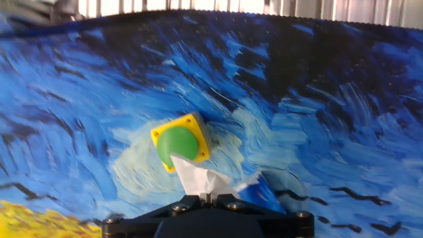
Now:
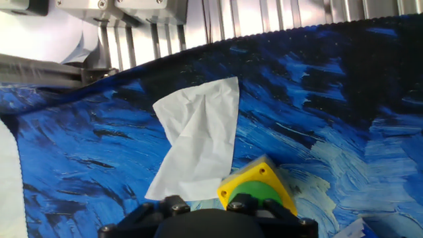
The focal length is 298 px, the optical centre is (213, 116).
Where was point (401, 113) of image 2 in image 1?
[304, 96]
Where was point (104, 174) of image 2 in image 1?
[59, 106]
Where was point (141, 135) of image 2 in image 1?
[96, 78]
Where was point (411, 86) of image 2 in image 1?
[315, 77]
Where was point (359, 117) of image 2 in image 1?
[273, 93]
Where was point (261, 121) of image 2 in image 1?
[199, 84]
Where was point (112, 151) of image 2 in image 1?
[69, 87]
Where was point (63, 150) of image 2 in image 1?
[25, 79]
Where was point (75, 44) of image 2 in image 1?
out of view
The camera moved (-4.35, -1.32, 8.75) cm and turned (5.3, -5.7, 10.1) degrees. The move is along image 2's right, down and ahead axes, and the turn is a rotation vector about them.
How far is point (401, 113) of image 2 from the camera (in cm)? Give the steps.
In image 1: (304, 96)
Lens distortion: small
Corrected for the turn = (304, 96) rotated by (-5.3, 5.7, -10.1) degrees = (334, 104)
Disparity in x = 334 − 401 = -67 px
Pixels from centre = 334 − 213 = 121 px
Depth = (focal length × move right − pixels from centre × move ahead) ÷ disparity = (298 × (-4.35) − 121 × 8.75) ÷ (-67) = (-1296.3 − 1058.75) ÷ (-67) = -2355.05 ÷ (-67) = 35.2 cm
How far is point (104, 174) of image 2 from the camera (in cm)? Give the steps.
In image 1: (59, 106)
Lens distortion: small
Corrected for the turn = (59, 106) rotated by (-5.3, 5.7, -10.1) degrees = (97, 157)
Disparity in y = 157 − 174 = -17 px
Pixels from centre = 157 − 116 = 41 px
Depth = (focal length × move down − pixels from centre × move ahead) ÷ disparity = (298 × (-1.32) − 41 × 8.75) ÷ (-17) = (-393.36 − 358.75) ÷ (-17) = -752.11 ÷ (-17) = 44.2 cm
